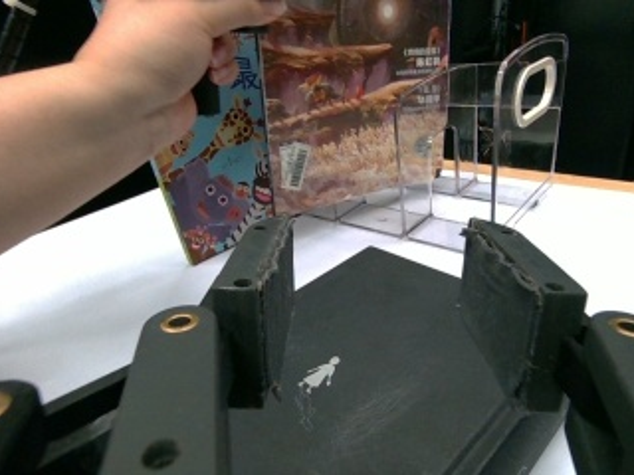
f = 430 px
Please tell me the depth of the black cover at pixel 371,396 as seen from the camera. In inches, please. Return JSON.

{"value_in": 7.2}

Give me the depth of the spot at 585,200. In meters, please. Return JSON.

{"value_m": 0.384}

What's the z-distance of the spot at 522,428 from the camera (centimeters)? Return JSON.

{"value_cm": 16.2}

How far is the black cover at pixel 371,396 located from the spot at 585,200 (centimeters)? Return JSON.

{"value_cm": 31.9}

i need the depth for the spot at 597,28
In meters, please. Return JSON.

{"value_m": 1.384}

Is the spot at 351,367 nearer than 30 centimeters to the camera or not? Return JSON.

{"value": true}

